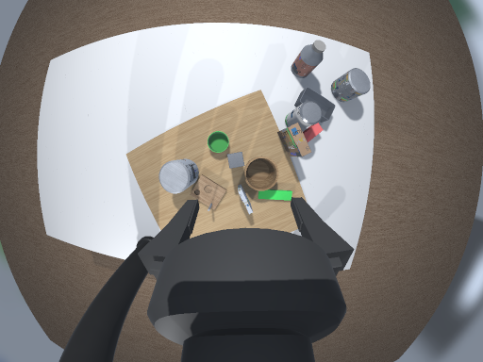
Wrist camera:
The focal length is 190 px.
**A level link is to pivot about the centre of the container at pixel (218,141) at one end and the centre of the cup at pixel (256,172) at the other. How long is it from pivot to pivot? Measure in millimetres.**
Approx. 131 mm.

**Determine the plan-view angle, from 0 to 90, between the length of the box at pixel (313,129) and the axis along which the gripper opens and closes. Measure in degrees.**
Approx. 37 degrees.

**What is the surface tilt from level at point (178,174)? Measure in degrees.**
Approx. 0 degrees.

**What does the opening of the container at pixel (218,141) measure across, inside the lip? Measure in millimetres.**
Approx. 51 mm.

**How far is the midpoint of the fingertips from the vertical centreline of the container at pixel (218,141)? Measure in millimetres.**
Approx. 80 mm.

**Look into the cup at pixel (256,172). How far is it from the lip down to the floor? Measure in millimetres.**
Approx. 62 mm.

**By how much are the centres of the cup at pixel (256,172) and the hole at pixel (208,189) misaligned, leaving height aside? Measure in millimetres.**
Approx. 142 mm.

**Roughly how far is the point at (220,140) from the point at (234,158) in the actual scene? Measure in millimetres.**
Approx. 130 mm.

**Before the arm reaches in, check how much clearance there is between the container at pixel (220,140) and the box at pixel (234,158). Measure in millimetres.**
Approx. 13 mm.

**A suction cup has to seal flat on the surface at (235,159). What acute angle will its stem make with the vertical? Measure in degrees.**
Approx. 0 degrees.

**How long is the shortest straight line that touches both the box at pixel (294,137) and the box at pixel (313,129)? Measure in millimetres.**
Approx. 20 mm.

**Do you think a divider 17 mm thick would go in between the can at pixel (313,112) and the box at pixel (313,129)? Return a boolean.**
False

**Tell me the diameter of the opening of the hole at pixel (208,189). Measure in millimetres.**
Approx. 23 mm.

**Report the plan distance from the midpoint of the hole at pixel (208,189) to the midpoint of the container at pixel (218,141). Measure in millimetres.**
Approx. 127 mm.

